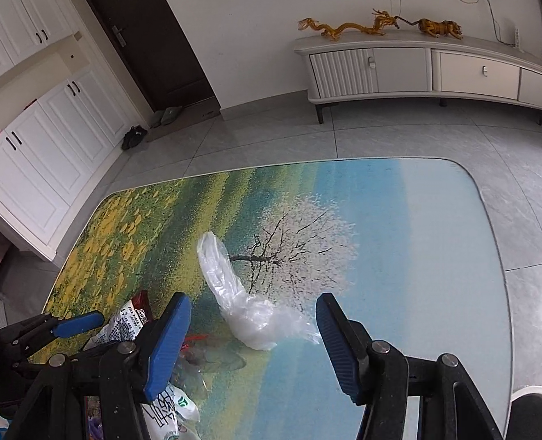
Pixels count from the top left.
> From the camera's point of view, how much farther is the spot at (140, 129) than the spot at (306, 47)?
1.111 m
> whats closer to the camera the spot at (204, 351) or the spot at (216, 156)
the spot at (204, 351)
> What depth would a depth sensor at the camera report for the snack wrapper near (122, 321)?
0.169 m
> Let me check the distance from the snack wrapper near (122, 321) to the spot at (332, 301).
0.170 m
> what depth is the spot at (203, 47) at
1.194 m
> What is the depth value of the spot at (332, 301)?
0.100 m
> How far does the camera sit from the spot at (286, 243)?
0.220 m
